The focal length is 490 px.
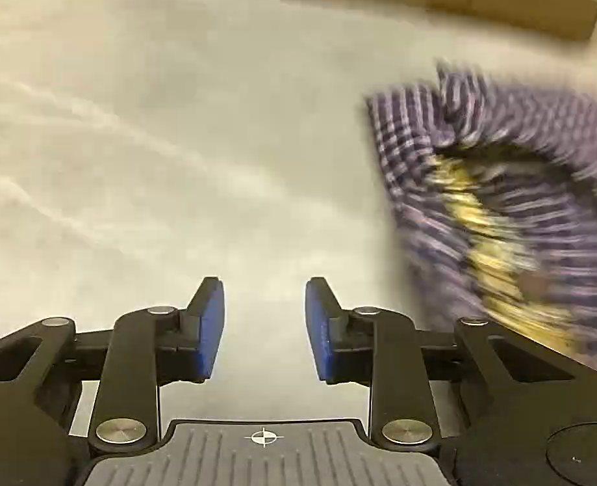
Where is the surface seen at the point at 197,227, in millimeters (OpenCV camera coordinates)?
(-67, -10, 324)

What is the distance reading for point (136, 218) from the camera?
32.3 centimetres

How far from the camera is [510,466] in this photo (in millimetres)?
60

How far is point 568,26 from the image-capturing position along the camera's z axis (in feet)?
5.41

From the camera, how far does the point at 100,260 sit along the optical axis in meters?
0.30

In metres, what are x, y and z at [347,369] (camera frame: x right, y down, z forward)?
(0.010, 0.027, 0.100)

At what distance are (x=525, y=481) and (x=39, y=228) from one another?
1.088 ft

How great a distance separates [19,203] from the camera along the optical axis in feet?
1.05

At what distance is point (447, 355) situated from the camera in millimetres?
94

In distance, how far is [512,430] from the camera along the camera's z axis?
66mm

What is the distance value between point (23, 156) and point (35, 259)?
11.3cm

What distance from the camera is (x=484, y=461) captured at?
0.06 meters

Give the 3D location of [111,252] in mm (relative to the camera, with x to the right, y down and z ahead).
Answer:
(-121, 8, 302)

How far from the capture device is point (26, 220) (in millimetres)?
312
